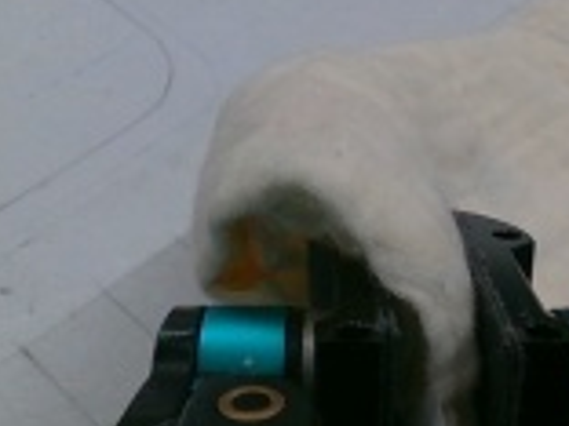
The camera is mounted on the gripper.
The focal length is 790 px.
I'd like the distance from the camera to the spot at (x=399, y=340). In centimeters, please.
8.4cm
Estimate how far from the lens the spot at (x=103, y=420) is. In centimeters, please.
14.4cm
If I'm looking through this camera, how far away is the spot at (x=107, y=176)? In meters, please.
0.184m
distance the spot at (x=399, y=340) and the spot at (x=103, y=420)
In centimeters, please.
7.9cm
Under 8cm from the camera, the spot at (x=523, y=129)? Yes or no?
no
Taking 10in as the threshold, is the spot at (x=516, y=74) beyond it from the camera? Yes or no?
no
